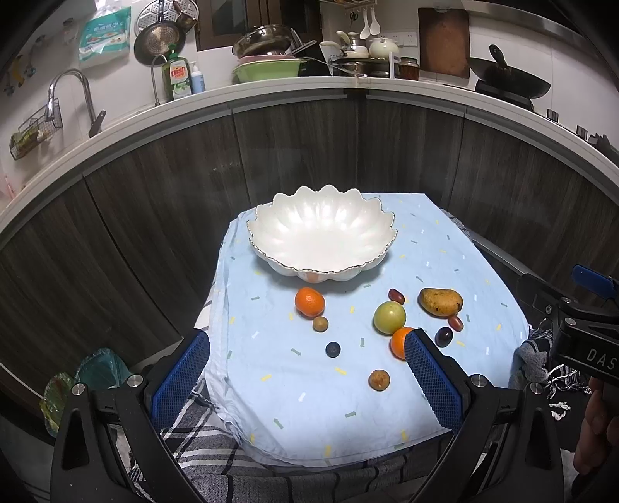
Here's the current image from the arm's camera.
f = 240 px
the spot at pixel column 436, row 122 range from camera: 49.9 cm.
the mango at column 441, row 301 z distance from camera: 32.4 cm.
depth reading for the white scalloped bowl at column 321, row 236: 50.5 cm.
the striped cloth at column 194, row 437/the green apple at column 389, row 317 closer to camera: The striped cloth.
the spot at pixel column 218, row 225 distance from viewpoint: 63.9 cm.
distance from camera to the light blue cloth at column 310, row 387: 27.9 cm.
